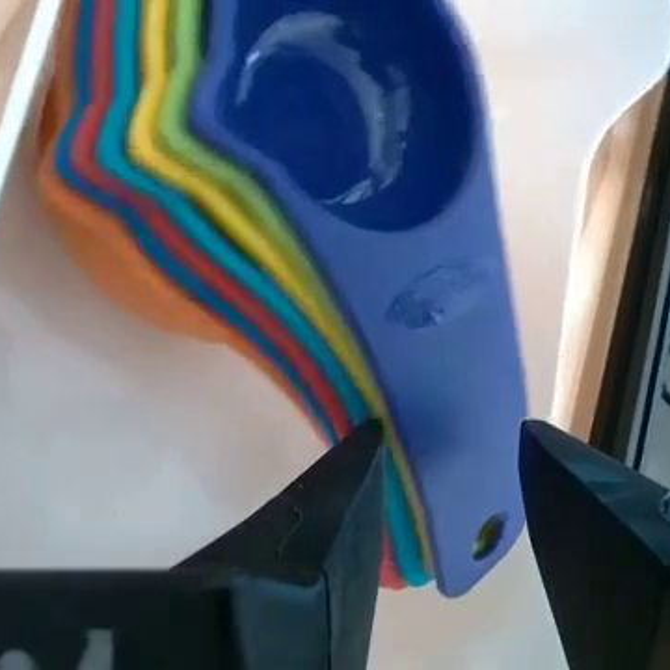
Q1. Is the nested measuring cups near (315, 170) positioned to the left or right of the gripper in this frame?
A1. Left, no doubt.

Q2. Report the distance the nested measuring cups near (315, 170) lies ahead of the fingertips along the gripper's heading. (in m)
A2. Approximately 0.016 metres.

